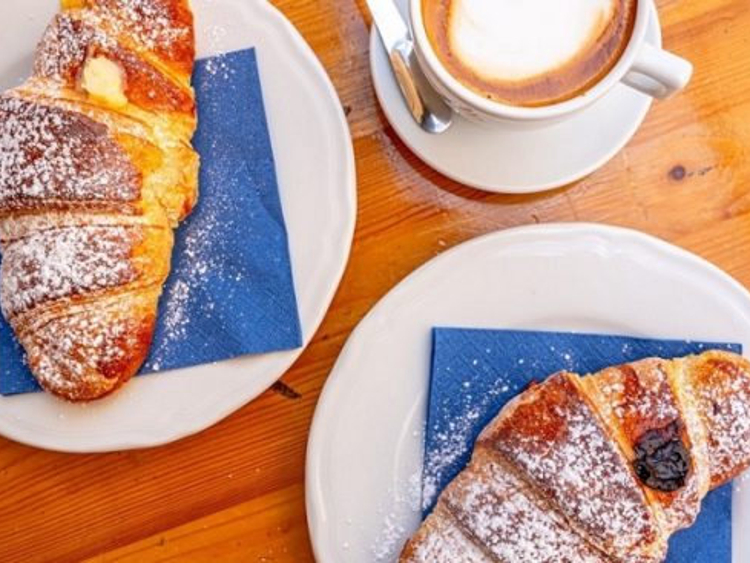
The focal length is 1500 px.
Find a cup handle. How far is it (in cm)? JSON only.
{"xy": [658, 72], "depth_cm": 57.8}
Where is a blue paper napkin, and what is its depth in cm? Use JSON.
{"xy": [210, 240], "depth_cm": 63.8}
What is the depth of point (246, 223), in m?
0.637
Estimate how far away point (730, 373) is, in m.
0.605
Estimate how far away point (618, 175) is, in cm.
66.0
